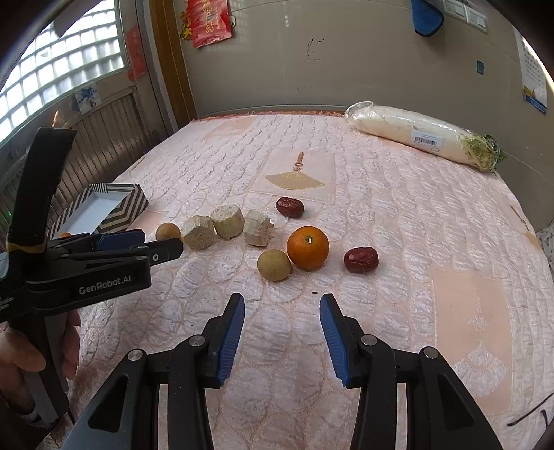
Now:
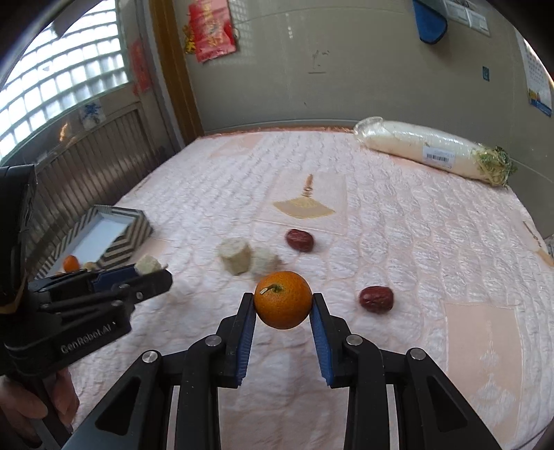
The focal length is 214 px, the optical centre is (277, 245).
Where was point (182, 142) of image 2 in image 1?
[176, 126]
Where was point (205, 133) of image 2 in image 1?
[199, 116]
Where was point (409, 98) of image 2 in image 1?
[401, 87]
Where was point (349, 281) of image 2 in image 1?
[337, 244]
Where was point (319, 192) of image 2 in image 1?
[309, 167]
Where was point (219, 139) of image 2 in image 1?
[213, 122]
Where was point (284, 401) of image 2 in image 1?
[274, 357]
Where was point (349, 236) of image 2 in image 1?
[337, 205]
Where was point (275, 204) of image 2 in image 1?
[266, 177]
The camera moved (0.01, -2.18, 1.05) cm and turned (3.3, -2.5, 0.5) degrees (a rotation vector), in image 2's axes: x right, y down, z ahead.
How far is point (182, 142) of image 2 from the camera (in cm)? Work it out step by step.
In image 1: (176, 126)
Lens distortion: too large to triangulate
Depth ≈ 67.3 cm
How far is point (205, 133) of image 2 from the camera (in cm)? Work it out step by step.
In image 1: (199, 116)
Lens distortion: too large to triangulate
Depth ≈ 74.0 cm
